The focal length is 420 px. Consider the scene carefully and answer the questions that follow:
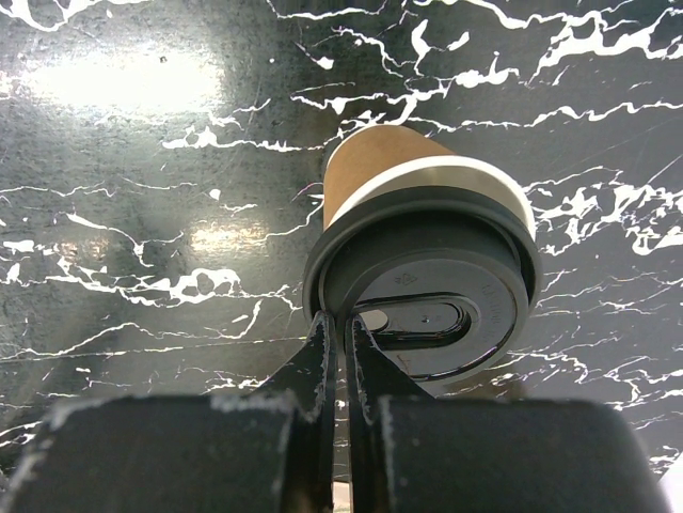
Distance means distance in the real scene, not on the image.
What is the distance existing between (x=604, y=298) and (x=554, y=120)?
169 mm

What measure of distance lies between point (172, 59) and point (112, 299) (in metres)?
0.149

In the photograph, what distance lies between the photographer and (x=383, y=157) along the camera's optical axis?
165 millimetres

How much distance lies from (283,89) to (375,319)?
128 mm

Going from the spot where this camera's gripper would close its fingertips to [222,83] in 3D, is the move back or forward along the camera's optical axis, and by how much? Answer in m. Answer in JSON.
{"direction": "forward", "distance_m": 0.052}

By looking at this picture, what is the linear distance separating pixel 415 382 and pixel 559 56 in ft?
0.710

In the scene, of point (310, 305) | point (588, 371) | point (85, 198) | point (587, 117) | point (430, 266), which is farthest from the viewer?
point (588, 371)

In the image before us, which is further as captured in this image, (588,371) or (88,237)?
(588,371)

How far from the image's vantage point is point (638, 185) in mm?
276

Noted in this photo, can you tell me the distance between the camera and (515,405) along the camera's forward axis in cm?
3.4

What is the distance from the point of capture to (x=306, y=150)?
226mm

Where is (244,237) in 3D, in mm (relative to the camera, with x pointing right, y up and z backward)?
(-60, 14, -249)

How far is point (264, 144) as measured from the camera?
0.221 meters

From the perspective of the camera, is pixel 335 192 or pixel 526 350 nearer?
pixel 335 192

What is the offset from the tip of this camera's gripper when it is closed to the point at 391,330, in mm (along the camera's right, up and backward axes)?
(18, -6, -5)

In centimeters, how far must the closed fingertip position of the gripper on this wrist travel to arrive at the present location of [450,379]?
5.5

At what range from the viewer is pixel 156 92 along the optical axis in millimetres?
198

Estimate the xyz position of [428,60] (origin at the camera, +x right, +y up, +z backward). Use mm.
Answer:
(42, 102, -211)

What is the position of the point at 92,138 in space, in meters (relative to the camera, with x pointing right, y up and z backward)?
(-0.125, 0.061, -0.205)

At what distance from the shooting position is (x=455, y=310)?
147 millimetres

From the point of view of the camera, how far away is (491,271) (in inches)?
5.26

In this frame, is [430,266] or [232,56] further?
[232,56]

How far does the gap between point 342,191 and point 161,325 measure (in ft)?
0.580

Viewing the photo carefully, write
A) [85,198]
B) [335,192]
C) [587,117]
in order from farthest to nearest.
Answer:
[587,117] → [85,198] → [335,192]

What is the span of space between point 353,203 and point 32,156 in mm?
172

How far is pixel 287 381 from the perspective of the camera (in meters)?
0.086

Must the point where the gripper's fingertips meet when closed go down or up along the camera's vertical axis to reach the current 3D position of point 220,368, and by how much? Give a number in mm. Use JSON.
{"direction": "down", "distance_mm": 59}
